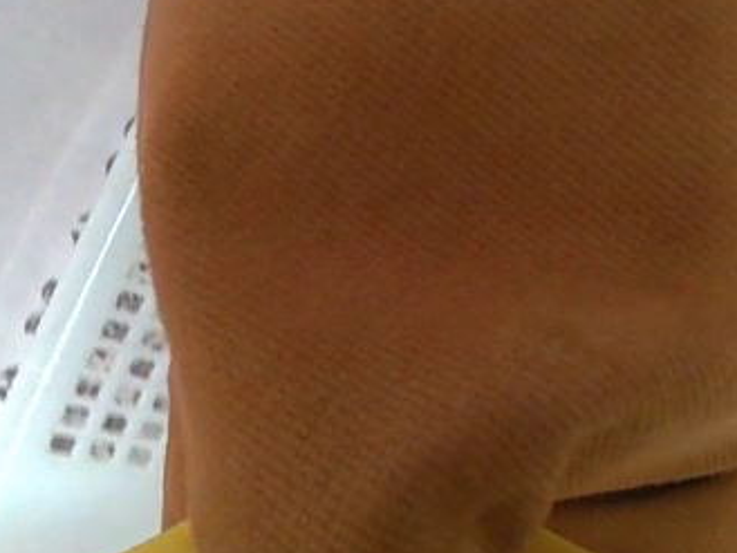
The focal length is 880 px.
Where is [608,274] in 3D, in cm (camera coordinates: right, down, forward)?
(2.1, 0.0, 7.6)

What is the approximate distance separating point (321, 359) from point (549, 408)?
0.69 inches

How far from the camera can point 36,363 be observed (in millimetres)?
272

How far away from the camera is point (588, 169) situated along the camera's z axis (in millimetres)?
76

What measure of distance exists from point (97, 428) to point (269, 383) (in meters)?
0.240

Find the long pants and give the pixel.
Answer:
(574, 115)

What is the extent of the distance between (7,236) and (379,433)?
0.742ft

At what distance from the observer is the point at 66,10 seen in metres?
0.234

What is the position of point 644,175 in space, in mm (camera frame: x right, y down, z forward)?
(24, -9, 77)

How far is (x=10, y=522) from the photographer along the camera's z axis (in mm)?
278

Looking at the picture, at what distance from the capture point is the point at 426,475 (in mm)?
62

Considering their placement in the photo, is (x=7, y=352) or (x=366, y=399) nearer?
(x=366, y=399)

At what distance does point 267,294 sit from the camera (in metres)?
0.069

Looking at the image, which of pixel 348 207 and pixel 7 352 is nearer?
pixel 348 207

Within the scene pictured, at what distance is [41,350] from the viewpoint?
27.2 cm

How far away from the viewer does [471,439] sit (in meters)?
0.064

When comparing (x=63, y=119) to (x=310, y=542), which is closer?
(x=310, y=542)
